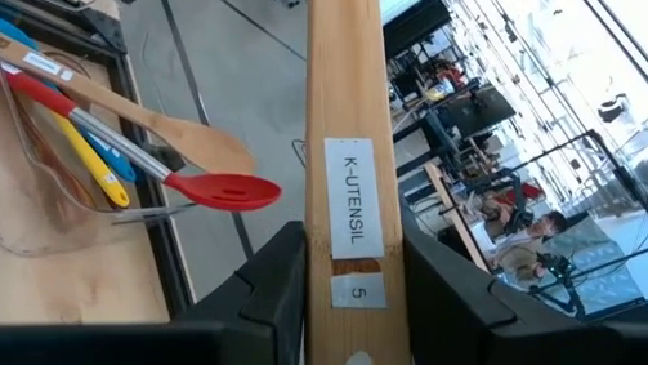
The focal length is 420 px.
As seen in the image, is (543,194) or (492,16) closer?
(543,194)

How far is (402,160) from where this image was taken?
3667mm

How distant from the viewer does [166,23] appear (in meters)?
2.59

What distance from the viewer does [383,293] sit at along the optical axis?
92 millimetres

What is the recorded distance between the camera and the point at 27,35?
0.44 meters

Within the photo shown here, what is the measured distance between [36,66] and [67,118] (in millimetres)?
57

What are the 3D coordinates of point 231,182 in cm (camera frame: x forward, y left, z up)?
(42.0, 9.3, 0.0)

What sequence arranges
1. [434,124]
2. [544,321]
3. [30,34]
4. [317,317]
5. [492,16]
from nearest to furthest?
[544,321] → [317,317] → [30,34] → [434,124] → [492,16]

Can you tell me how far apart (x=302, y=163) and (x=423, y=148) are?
42.53 inches

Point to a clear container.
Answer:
(28, 156)

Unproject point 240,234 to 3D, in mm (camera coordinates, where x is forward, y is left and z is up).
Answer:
(2159, 432, -264)

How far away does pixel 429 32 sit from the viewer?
4.53 metres

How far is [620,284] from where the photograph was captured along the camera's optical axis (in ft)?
10.71

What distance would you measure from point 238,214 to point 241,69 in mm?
1456

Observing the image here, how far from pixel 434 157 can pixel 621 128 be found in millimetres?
1805

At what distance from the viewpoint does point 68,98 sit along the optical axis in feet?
1.26

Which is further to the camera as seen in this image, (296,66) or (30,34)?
(296,66)

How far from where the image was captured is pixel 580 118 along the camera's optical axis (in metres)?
3.92
